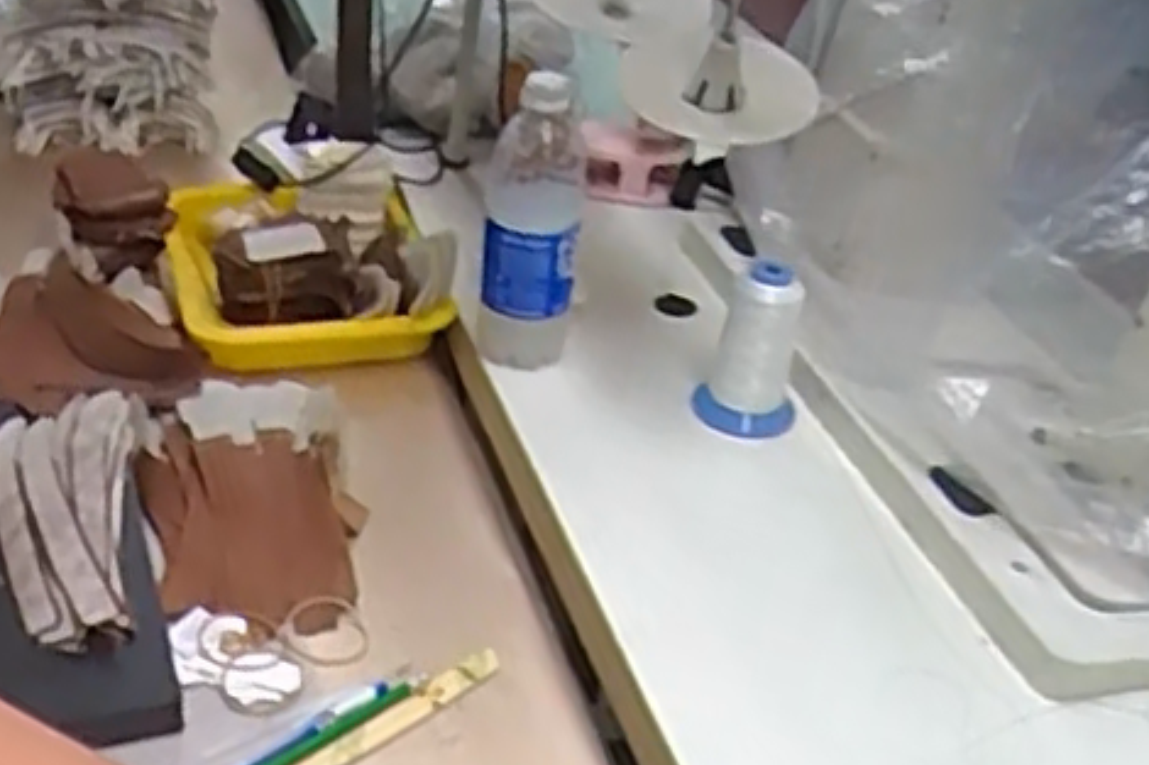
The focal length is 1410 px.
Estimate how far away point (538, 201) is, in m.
0.943
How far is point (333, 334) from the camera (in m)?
1.065
